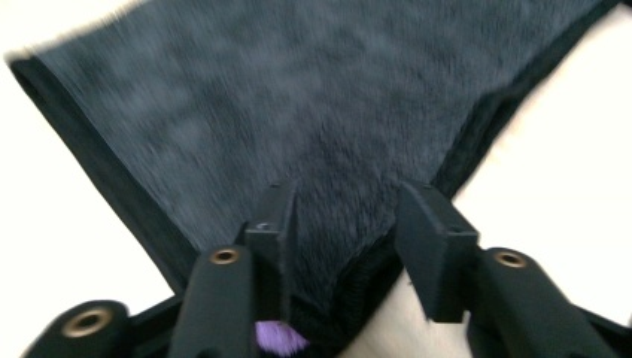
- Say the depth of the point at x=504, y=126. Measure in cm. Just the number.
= 14.7
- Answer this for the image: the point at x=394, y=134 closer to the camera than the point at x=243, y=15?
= Yes
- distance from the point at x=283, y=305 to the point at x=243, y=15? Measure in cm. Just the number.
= 16.4
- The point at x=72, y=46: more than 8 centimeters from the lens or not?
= Yes
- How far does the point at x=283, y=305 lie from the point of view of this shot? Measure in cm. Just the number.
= 7.4
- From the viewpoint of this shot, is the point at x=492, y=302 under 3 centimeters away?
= No
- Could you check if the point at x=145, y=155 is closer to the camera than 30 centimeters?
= Yes
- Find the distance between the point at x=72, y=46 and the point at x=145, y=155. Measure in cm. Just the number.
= 9.6
